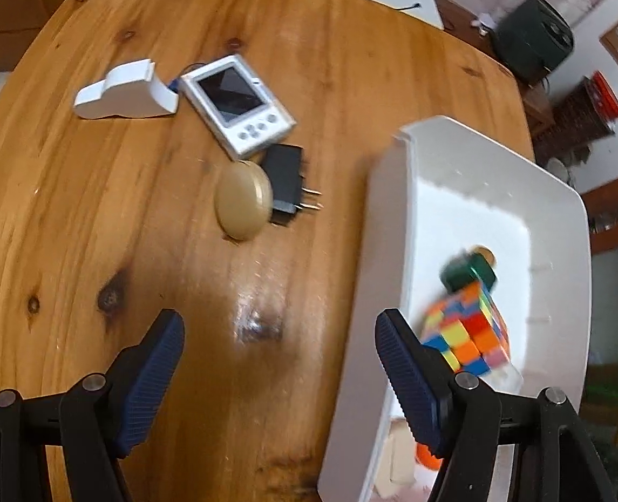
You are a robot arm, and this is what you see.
Please report the distance between the lens and the surface at (399, 158). Measure in cm.
Answer:
21.5 cm
Please report the distance between the lens and the surface at (542, 147). Measure in cm.
Answer:
112.4 cm
Please report the distance between the lens and the surface at (435, 184). Measure in cm.
Answer:
30.4 cm
Please report the distance between the lens and the surface at (408, 375). Measure in cm.
Answer:
8.8 cm
Please report the distance between the lens and the surface at (374, 276). Measure in cm.
Answer:
22.6 cm
Please report the distance between the lens and the surface at (46, 177). Measure in cm.
Answer:
20.4 cm
What is the Euclidean distance between the surface at (435, 184) and the surface at (542, 147) (cm)?
Answer:
126.7 cm
